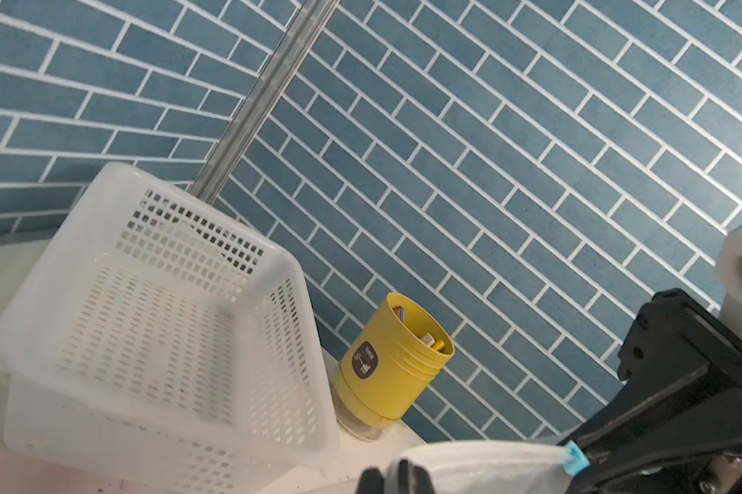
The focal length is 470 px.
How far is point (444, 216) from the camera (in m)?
0.735
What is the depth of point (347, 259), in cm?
77.3
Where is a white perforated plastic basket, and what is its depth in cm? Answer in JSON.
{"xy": [160, 348], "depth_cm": 50.4}
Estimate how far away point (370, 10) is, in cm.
73.5
